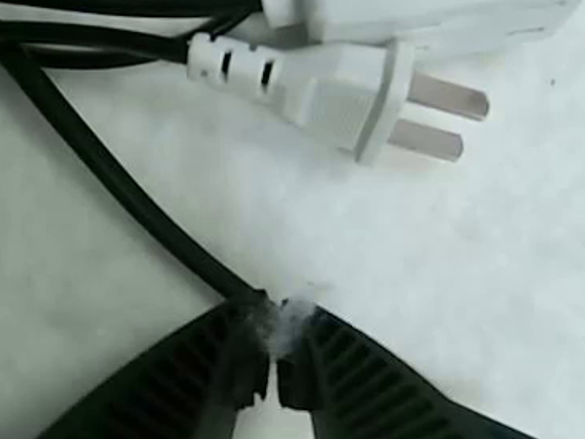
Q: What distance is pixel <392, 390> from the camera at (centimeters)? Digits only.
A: 10.6
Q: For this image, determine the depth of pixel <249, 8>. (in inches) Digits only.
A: 5.6
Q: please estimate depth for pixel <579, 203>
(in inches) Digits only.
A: 5.7
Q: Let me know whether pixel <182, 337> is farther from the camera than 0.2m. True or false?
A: False
